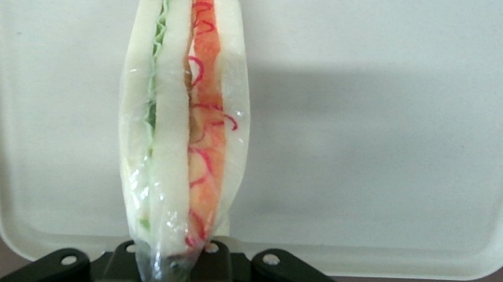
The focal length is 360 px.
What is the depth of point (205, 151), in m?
0.126
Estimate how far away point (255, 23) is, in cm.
23.0
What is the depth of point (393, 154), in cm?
25.4
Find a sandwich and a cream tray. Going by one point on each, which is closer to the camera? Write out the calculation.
Sandwich: pixel (185, 128), depth ≈ 12.8 cm
Cream tray: pixel (356, 63), depth ≈ 23.7 cm
Depths: 12.8 < 23.7
Closer: sandwich
